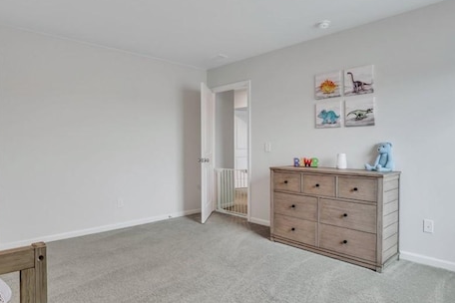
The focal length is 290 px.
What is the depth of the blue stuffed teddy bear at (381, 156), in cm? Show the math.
Edges: (381, 142), (381, 171)
True span ~ 28.0 cm
Span in pixels = 171 - 142 = 29 px
Depth = focal length * true span / span in pixels = 290 * 28.0 / 29 = 280.0 cm
